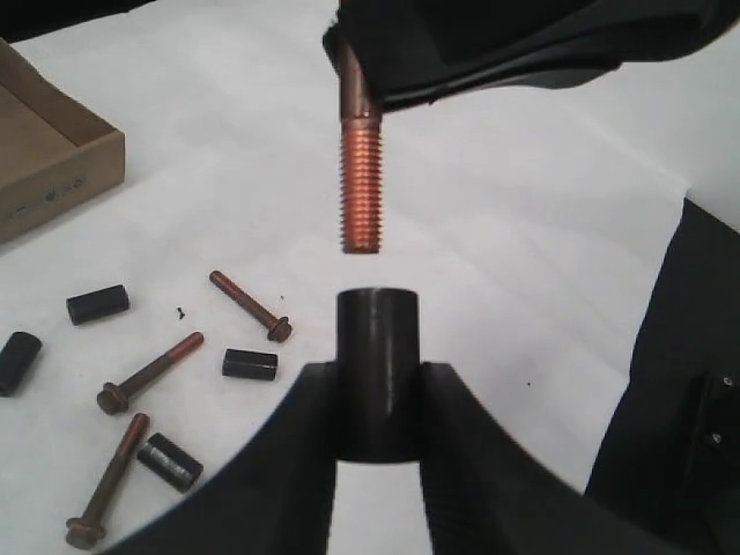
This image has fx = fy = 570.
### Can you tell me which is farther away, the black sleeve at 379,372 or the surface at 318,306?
The surface at 318,306.

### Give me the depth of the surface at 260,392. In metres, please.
Approximately 0.374 metres.

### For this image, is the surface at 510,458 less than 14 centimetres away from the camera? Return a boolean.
True

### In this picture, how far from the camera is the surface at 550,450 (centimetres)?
Approximately 41.7 centimetres.

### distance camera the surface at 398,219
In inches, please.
Approximately 20.5 inches.

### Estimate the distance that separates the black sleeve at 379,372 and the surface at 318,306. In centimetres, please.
Approximately 32.1 centimetres.

